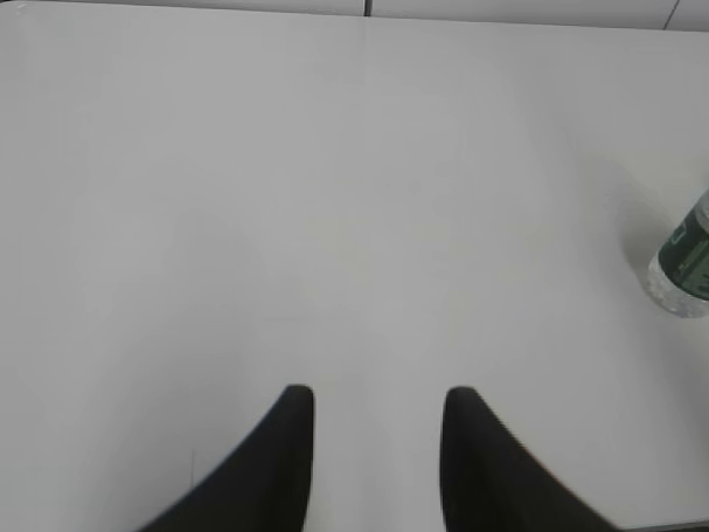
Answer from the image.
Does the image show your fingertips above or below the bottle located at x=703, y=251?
below
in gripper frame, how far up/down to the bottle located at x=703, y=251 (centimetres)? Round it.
6 down
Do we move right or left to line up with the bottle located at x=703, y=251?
right
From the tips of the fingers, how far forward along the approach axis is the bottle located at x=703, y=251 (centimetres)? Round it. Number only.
27
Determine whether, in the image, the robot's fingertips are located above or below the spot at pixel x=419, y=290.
below
